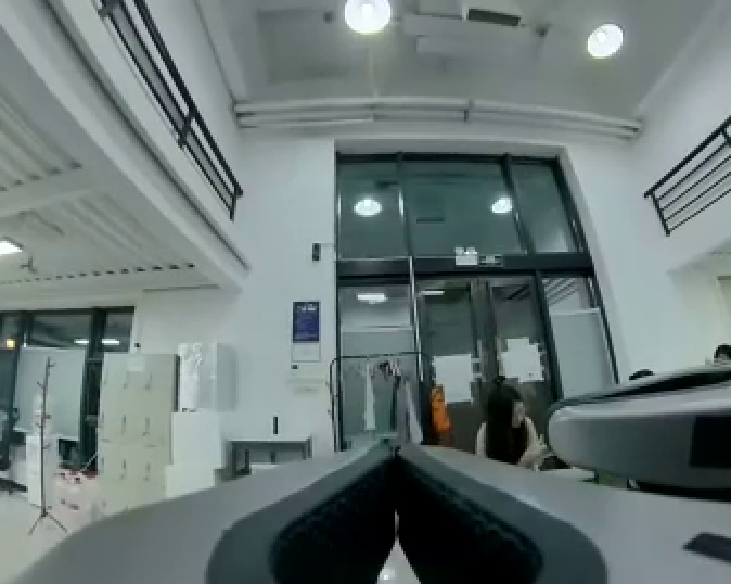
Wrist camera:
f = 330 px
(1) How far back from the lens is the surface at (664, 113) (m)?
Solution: 3.31 m
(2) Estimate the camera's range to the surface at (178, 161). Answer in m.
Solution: 2.07 m
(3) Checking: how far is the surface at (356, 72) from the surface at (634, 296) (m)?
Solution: 4.92 m
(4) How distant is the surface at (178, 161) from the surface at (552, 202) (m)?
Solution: 4.62 m
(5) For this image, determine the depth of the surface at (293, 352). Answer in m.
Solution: 3.30 m
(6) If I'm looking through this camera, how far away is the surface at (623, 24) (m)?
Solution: 2.83 m
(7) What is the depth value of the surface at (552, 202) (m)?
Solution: 4.27 m
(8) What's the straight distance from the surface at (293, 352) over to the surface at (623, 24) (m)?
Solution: 5.85 m
